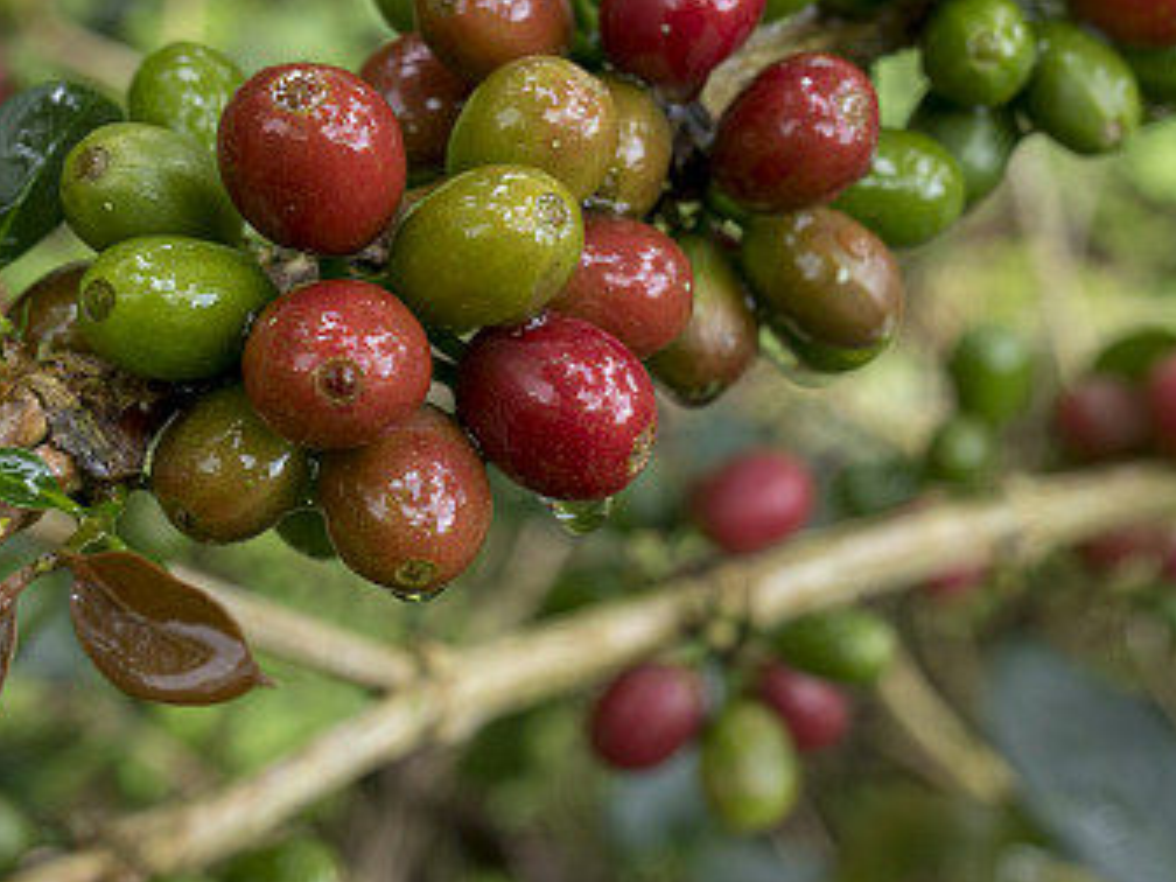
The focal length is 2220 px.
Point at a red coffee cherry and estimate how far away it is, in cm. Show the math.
Location: (558, 407)
Edge pixels: (467, 351), (645, 460)
Span in pixels = sqrt((645 - 467)**2 + (460 - 351)**2) = 209 px
True span ~ 1.5 cm
Depth = focal length * true span / span in pixels = 2220 * 1.5 / 209 = 15.9 cm
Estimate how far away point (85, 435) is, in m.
0.162
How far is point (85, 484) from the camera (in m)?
0.163
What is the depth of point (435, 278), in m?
0.159
